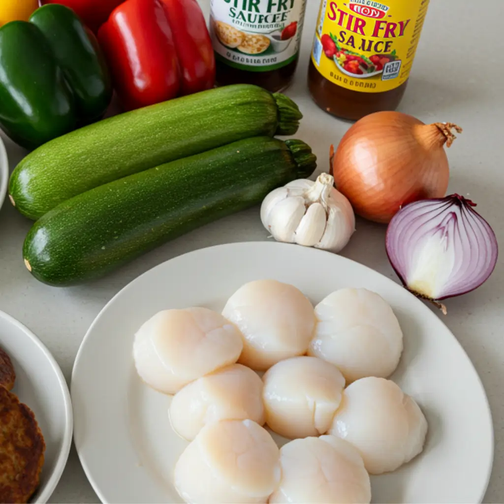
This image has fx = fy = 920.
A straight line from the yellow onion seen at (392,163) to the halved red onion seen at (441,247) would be 6.4 centimeters long.
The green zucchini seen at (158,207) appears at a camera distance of 56.8 centimeters.
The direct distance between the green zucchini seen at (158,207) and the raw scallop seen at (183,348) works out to 11.0 centimeters.
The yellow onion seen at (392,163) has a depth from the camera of 57.3 centimeters.
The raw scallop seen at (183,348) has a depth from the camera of 49.5 centimeters.
